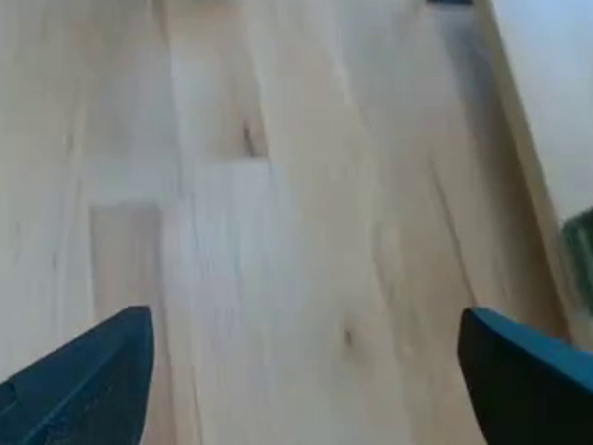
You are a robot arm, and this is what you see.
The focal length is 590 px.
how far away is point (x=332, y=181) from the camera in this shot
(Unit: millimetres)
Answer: 295 millimeters
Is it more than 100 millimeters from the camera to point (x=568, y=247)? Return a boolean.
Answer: True
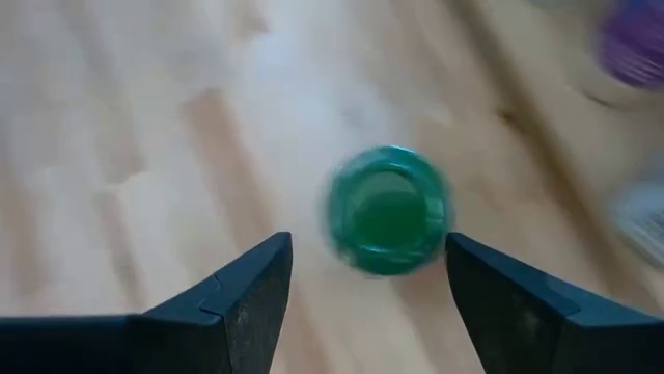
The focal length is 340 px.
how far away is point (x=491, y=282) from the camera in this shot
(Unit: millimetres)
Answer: 79 millimeters
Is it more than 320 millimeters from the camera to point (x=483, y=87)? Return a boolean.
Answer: False
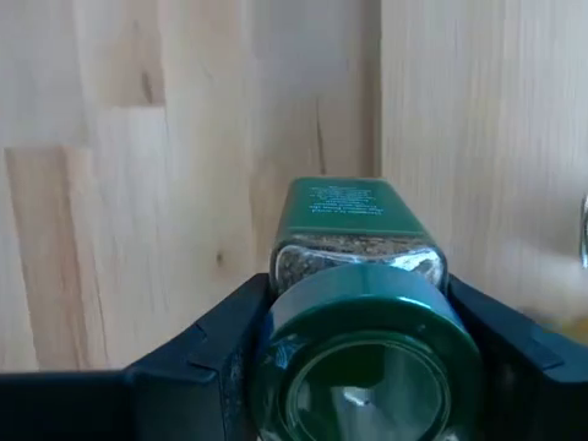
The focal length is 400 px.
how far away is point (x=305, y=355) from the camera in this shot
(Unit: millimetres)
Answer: 69 millimeters
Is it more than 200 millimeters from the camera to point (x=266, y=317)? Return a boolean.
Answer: False
